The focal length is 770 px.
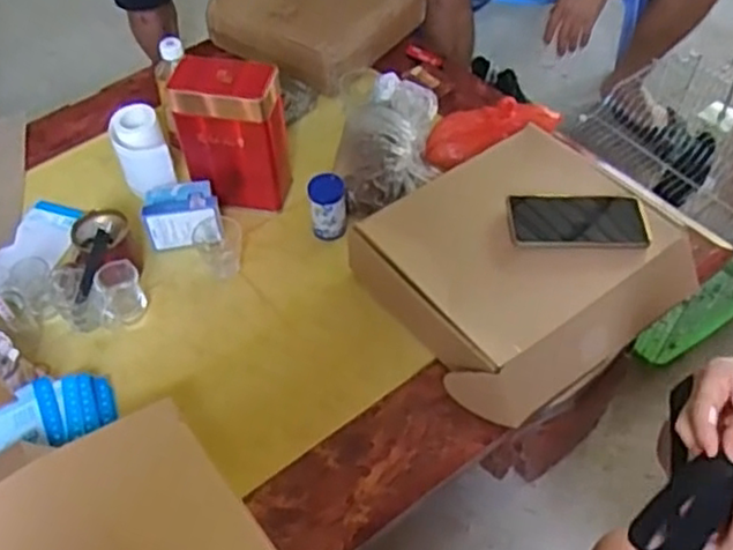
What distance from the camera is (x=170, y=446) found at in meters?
0.741

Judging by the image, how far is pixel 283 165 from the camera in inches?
43.28

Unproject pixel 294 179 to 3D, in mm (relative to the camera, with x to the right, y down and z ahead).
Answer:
(-107, -142, 1138)

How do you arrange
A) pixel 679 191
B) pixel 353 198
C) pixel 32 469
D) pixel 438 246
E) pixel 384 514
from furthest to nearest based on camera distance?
pixel 679 191
pixel 353 198
pixel 438 246
pixel 384 514
pixel 32 469

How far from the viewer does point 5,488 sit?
705mm

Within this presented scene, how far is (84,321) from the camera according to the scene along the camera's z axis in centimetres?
97.8

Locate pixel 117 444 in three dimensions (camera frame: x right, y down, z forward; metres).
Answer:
(-0.242, 0.164, 0.733)

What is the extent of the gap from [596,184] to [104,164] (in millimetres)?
721

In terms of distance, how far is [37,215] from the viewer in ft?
3.594

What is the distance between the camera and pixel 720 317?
1.458m

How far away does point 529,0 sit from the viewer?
5.824 feet

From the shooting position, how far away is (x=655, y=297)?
0.948 m

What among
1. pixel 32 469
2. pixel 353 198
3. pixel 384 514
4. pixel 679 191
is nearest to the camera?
pixel 32 469

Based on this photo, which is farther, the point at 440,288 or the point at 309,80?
the point at 309,80

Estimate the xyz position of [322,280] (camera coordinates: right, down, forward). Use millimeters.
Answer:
(-59, 7, 1034)

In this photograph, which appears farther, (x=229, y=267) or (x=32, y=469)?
(x=229, y=267)

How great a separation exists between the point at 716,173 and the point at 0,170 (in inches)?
48.64

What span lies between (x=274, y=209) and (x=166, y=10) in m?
0.767

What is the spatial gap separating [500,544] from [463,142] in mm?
641

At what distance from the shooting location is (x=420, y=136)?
1116 millimetres

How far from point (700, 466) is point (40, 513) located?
56.7 cm

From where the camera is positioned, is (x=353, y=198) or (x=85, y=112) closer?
(x=353, y=198)

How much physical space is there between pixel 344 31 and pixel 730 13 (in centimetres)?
138.0
